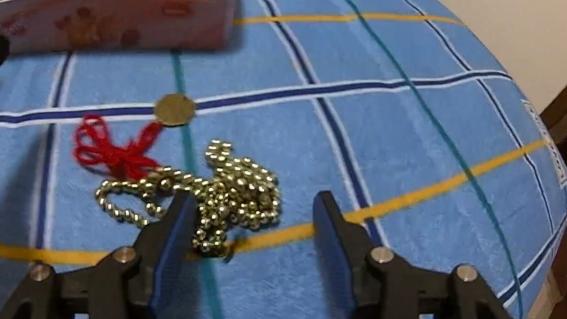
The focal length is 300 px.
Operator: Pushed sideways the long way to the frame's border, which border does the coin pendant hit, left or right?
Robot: right
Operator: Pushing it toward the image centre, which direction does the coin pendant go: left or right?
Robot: right
